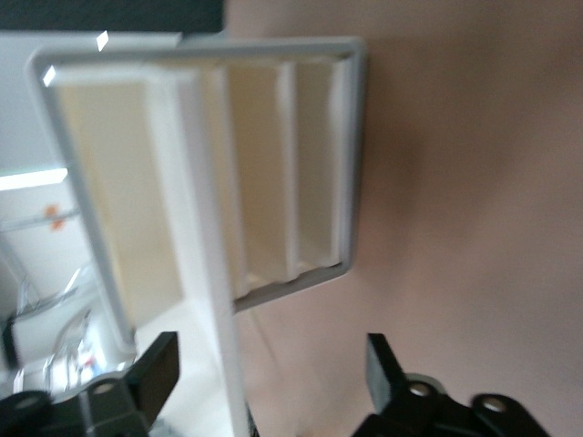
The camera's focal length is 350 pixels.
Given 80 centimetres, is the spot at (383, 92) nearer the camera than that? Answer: Yes.
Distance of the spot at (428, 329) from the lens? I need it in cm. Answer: Roughly 36.5 centimetres.
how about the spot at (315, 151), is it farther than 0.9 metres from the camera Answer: No.
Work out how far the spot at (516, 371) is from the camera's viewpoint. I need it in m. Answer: Roughly 0.285 metres.
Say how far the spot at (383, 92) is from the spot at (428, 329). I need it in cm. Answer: Roughly 24.7 centimetres.
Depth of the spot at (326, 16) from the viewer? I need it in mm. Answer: Roughly 406 millimetres.
